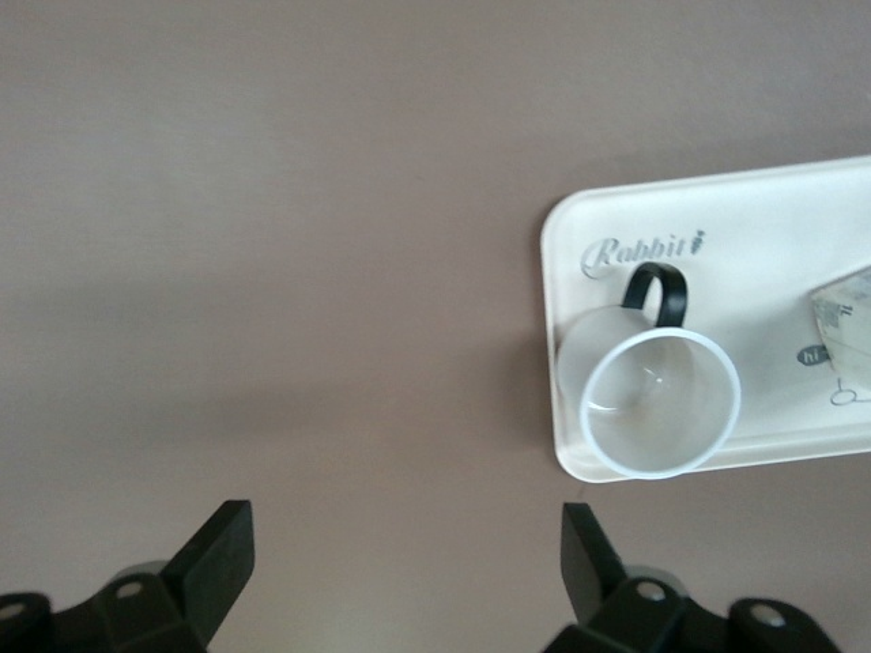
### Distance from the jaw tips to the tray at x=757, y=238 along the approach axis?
216 mm

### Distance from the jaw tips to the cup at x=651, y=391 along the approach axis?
235 mm

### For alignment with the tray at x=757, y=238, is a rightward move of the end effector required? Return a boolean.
true

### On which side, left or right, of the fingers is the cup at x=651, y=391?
right

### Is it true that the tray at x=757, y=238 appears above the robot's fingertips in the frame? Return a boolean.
true

